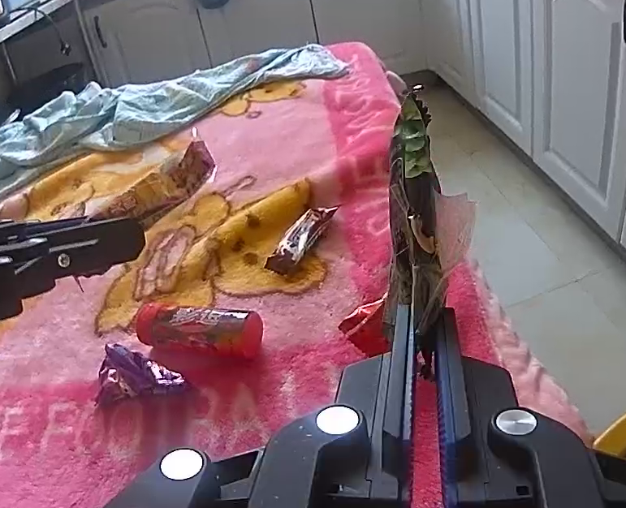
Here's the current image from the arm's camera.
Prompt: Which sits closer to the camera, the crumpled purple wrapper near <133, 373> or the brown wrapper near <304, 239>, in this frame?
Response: The crumpled purple wrapper

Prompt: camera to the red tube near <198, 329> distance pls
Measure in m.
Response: 0.330m

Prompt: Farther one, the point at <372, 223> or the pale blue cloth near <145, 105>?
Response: The pale blue cloth near <145, 105>

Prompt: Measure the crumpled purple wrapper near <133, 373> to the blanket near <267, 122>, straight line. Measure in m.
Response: 0.408m

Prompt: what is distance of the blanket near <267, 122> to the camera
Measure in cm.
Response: 62.5cm

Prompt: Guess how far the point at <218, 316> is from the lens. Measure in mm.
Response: 332mm

